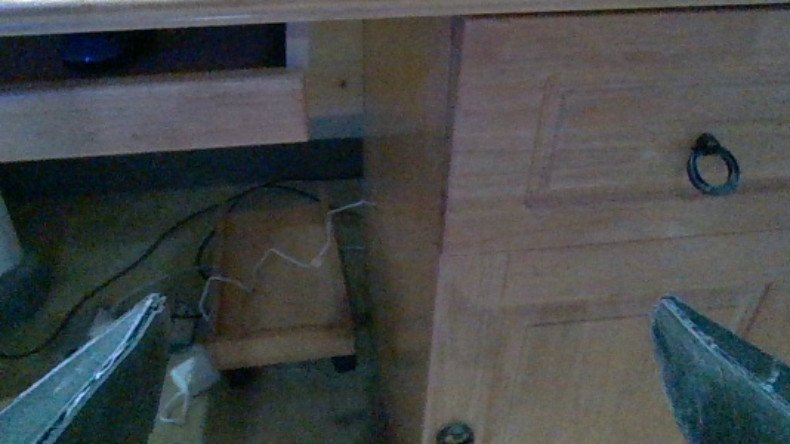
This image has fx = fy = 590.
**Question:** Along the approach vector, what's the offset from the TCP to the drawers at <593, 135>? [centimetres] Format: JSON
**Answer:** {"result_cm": 31.7}

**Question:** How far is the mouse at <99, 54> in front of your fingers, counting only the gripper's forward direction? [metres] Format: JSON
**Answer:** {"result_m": 0.291}

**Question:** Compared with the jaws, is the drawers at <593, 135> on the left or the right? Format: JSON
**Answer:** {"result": "right"}

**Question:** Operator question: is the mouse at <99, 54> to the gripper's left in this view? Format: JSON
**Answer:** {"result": true}

